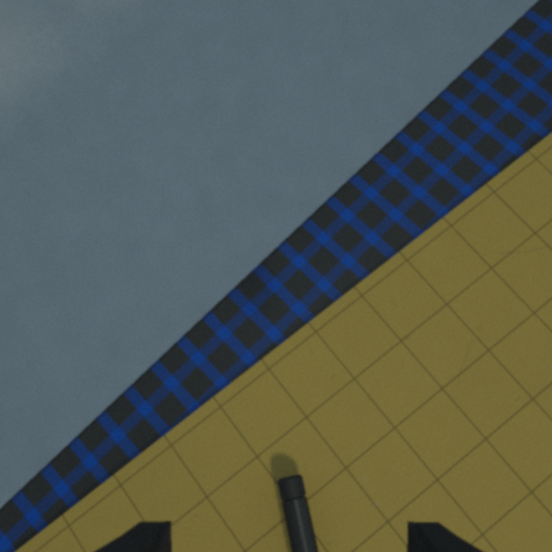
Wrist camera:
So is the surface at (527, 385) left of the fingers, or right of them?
right
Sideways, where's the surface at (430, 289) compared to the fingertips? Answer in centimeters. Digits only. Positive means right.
6.0
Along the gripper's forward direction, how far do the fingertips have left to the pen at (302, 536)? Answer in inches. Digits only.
2.9
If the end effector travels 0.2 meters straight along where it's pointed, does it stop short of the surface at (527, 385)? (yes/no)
no
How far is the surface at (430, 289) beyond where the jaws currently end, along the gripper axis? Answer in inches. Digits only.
4.5
